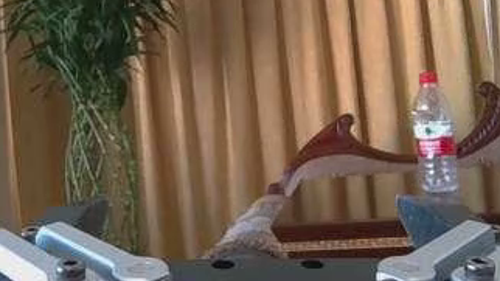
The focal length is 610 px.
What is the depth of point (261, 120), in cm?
307.0
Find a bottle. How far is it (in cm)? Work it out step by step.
Position in the image: (432, 112)
Endpoints: (413, 134), (454, 130)
Span in the image = √((454 - 413)² + (134 - 130)²) = 41 px
True span ≈ 6.6 cm
Distance from the camera = focal length · true span / span in the image = 610 · 6.6 / 41 = 98.2 cm
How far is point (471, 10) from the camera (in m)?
2.888
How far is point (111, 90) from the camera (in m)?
2.549
